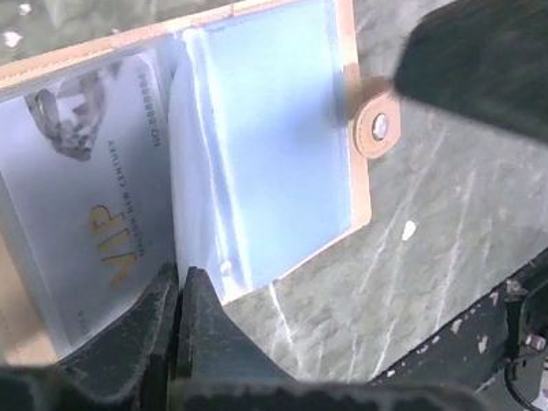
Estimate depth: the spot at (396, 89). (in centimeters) 9.2
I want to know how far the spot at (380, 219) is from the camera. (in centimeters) 25.9
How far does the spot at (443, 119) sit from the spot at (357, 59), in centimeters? 7.8
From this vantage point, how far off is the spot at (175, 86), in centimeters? 16.5
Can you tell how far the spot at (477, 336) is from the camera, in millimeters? 349
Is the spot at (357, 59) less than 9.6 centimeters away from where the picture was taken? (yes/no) No
